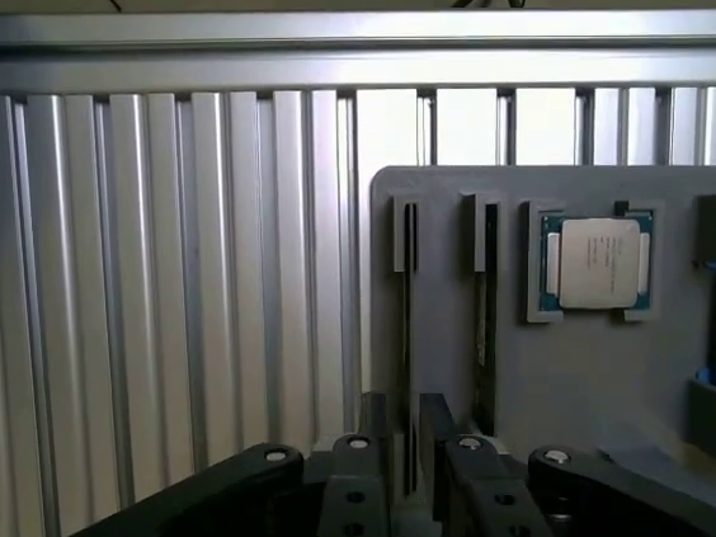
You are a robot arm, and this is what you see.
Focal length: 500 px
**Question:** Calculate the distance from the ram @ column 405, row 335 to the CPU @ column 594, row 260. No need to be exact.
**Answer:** 10 centimetres

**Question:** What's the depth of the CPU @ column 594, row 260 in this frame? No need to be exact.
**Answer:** 23 centimetres

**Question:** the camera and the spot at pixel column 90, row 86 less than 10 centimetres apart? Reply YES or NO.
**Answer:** NO

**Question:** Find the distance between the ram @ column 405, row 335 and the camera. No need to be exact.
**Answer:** 24 centimetres

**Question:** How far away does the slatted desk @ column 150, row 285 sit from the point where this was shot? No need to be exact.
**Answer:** 25 centimetres

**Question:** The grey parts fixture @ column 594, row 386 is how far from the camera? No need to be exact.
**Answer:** 25 centimetres

